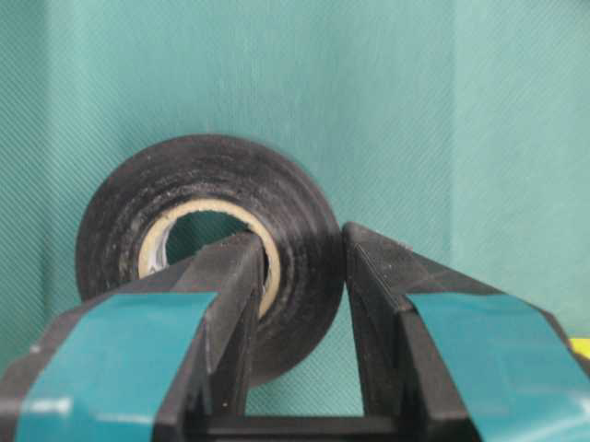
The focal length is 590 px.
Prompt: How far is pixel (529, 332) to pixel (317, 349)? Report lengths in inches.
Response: 4.0 inches

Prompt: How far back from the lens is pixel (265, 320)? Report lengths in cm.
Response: 15.0 centimetres

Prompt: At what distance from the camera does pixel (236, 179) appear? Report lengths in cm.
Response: 14.4 centimetres

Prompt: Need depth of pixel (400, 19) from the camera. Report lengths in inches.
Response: 7.1 inches

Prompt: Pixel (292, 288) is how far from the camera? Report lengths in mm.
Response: 149 millimetres

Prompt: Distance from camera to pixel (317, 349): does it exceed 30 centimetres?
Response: Nope

